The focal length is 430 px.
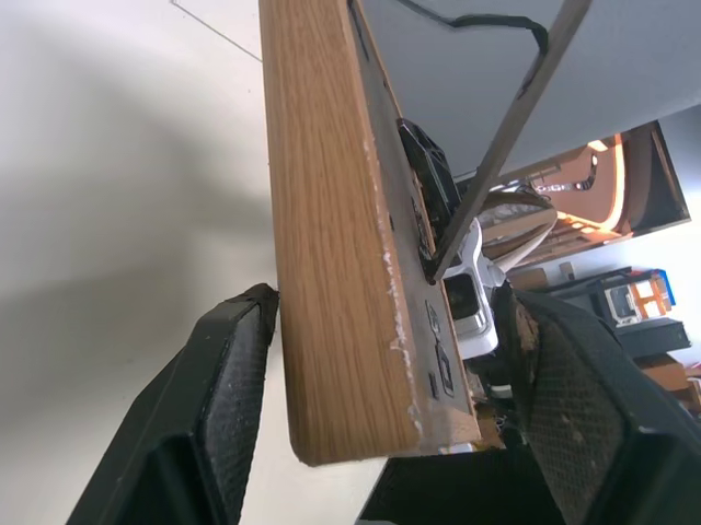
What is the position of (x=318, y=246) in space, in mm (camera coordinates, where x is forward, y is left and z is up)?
(89, 7, 4)

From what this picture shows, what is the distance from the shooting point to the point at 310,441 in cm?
7.5

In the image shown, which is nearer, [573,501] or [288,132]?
[573,501]

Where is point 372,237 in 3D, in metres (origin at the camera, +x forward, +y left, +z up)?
(0.085, -0.004, 0.005)

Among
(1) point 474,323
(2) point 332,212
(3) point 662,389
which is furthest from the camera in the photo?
(1) point 474,323

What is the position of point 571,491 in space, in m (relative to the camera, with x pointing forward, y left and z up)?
(0.070, -0.037, -0.037)

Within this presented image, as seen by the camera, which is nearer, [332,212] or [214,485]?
[214,485]

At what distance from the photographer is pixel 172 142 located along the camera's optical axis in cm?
27.7

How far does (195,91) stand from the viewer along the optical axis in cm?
31.5

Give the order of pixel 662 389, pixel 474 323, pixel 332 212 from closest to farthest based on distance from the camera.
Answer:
pixel 662 389, pixel 332 212, pixel 474 323

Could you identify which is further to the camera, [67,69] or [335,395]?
[67,69]

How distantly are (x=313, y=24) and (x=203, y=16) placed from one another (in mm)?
301

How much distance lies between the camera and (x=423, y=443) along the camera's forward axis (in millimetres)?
70

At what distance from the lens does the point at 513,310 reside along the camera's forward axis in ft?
0.290

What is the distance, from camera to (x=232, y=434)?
0.069 m

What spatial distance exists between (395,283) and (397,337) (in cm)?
1.0

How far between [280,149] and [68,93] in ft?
0.594

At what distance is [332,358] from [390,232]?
2.7cm

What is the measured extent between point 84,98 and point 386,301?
22.9cm

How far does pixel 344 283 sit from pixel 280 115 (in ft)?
0.167

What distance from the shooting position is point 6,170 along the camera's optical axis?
17.7cm

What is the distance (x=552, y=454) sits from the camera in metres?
0.076

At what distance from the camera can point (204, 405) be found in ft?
0.201
